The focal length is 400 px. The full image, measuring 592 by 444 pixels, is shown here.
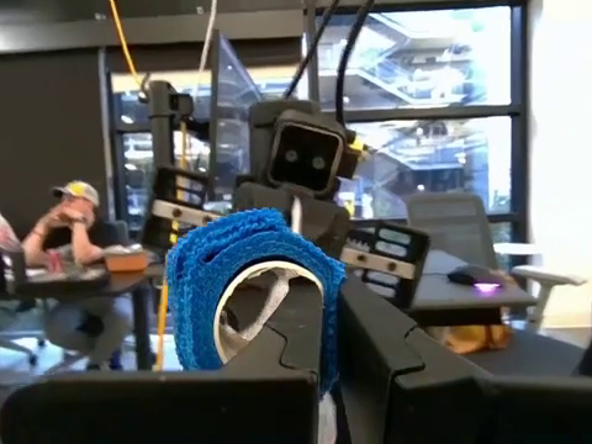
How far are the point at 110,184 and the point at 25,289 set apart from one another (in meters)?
1.45

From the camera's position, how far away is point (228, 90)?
93.5cm

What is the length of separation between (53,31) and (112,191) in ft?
3.96

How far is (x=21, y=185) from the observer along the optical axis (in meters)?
2.81

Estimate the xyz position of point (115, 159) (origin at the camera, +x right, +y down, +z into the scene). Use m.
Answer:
(-1.352, -0.465, 2.924)

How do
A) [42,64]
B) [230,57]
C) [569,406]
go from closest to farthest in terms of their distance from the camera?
[569,406] → [230,57] → [42,64]

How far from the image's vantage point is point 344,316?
84 millimetres

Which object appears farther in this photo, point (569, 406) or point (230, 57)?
point (230, 57)

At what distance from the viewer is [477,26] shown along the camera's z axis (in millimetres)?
3218

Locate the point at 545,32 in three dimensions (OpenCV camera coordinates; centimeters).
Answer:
(182.9, -138.9, 299.0)

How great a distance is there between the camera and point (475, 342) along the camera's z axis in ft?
4.72

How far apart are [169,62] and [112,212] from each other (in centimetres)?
117.0

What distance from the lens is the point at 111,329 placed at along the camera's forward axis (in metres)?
2.21

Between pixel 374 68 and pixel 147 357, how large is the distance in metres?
2.70

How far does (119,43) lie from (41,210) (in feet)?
4.35

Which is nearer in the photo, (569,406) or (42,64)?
(569,406)

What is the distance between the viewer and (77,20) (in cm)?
277.0

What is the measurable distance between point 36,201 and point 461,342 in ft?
9.51

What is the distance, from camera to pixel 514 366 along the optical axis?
50.45 inches

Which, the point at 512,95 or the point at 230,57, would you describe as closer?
the point at 230,57

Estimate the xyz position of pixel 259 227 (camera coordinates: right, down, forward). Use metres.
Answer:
(-0.010, 0.002, 0.113)

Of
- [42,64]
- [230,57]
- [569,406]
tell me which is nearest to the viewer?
[569,406]

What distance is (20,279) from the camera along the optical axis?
158.1cm
